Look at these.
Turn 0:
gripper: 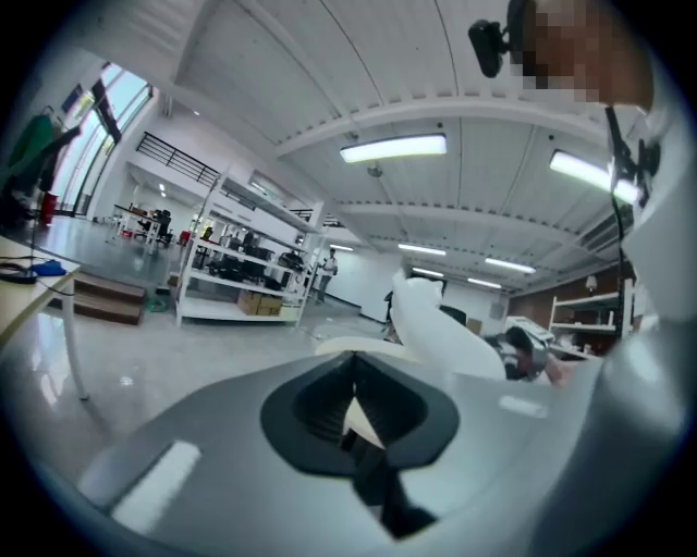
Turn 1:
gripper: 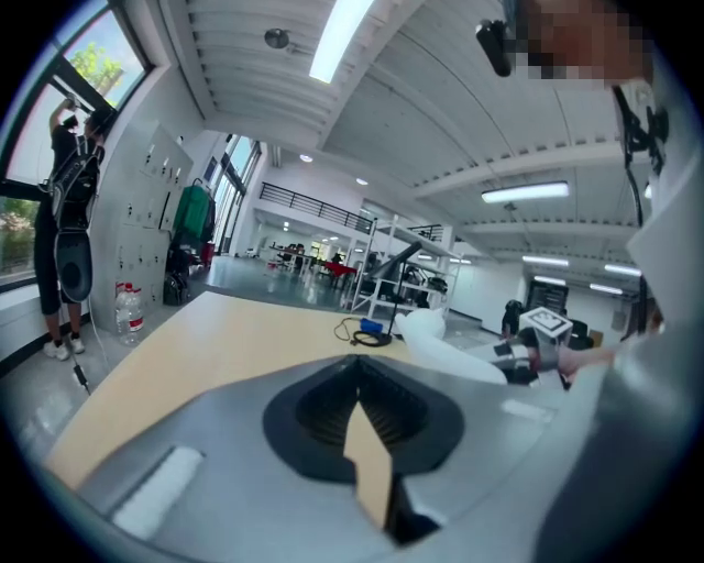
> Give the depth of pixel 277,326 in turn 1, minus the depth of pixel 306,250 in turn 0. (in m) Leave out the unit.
-2.30
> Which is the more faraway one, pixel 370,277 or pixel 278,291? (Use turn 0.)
pixel 370,277
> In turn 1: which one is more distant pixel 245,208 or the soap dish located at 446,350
pixel 245,208
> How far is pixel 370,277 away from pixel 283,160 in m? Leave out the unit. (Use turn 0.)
4.40
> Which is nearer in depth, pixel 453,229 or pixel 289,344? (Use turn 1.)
pixel 289,344
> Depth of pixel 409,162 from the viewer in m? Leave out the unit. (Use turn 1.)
2.26
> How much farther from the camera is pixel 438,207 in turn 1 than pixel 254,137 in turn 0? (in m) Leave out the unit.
1.43
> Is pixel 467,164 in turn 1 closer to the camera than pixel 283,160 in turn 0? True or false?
True.
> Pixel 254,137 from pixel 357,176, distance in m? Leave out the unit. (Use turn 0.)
1.82
